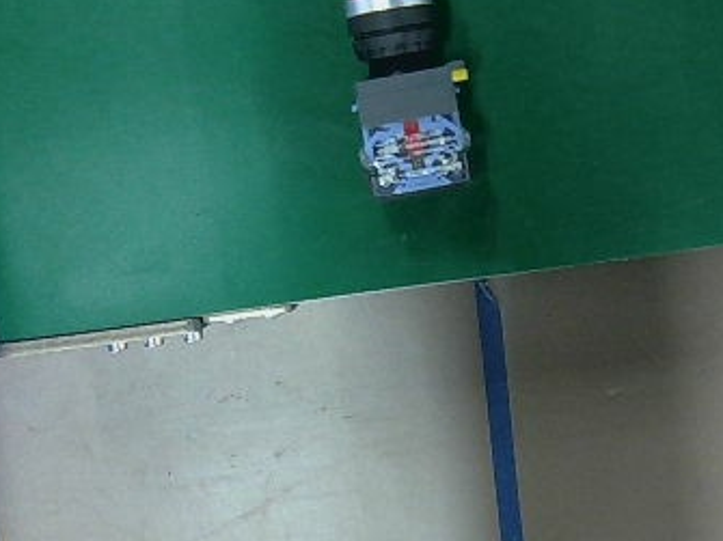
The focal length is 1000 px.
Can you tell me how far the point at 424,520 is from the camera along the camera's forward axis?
44.6 centimetres

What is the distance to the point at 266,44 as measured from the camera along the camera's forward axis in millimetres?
357

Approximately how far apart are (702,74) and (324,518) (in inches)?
9.79

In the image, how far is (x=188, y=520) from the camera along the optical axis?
1.485 feet

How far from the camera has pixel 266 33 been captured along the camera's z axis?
356 millimetres

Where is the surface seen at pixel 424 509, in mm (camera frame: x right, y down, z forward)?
(28, 108, 445)

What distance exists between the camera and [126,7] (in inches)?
14.11

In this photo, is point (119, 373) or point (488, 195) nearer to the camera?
point (488, 195)

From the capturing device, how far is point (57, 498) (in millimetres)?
455

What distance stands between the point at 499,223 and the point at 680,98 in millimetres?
77

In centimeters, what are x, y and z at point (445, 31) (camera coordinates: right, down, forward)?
(3.0, -8.3, 35.2)

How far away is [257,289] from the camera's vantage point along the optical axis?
366 millimetres

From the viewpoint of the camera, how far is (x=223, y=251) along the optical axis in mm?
366

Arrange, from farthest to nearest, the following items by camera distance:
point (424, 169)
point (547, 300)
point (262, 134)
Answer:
point (547, 300) > point (262, 134) > point (424, 169)

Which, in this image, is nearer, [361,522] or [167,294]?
[167,294]

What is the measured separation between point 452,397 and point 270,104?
15.6cm

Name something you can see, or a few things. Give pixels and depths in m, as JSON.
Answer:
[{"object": "red button", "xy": [393, 87], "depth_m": 0.337}]

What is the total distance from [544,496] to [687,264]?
12.2cm
